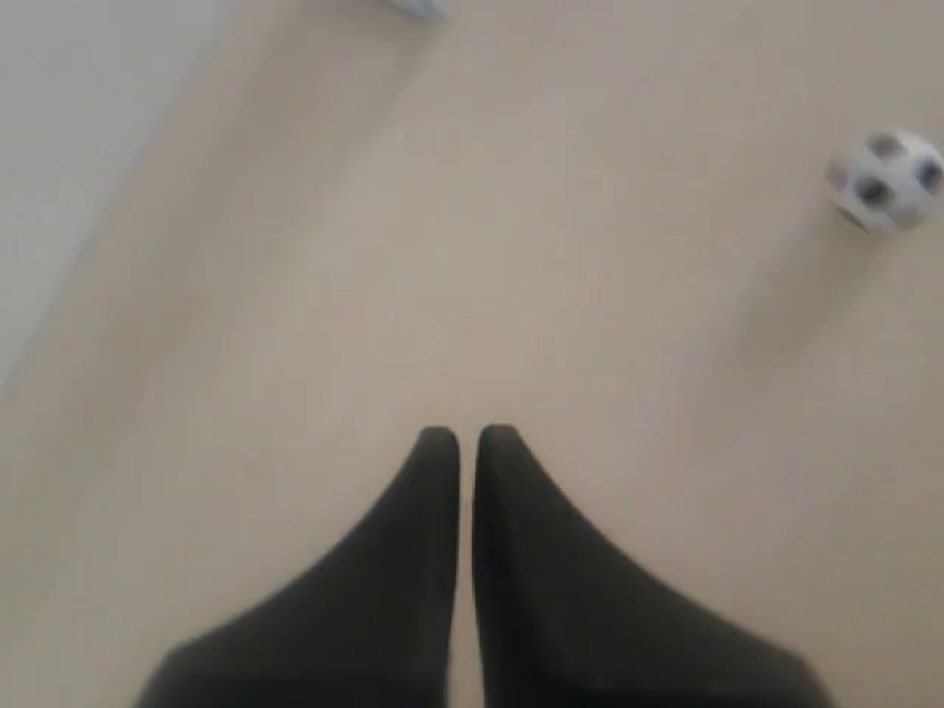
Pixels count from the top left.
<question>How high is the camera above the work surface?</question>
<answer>It's 30.8 cm up.</answer>
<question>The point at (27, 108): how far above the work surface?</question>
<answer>Its height is 7.2 cm.</answer>
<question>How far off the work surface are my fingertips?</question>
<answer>I'd estimate 19.7 cm.</answer>
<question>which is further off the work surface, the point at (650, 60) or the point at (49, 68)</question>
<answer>It's the point at (49, 68).</answer>
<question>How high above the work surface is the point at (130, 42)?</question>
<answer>Its height is 3.6 cm.</answer>
